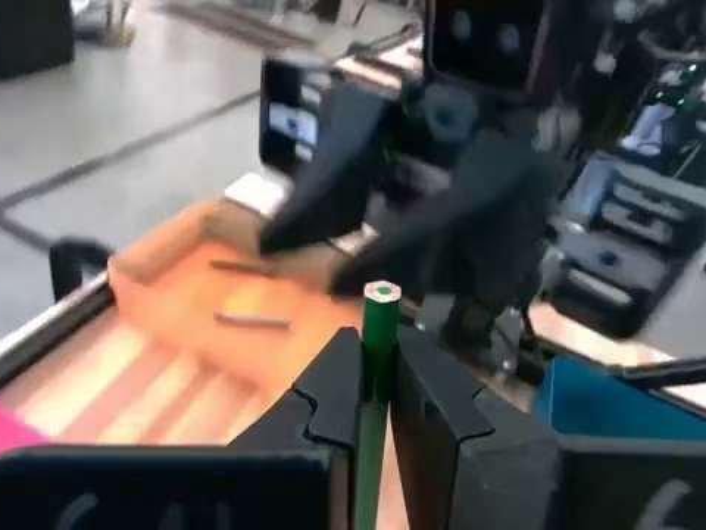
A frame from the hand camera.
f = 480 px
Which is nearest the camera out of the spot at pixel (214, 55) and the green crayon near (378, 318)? The green crayon near (378, 318)
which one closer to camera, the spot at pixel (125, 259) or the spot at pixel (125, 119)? The spot at pixel (125, 259)
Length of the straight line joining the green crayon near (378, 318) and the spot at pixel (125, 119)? Roughly 3.13 m
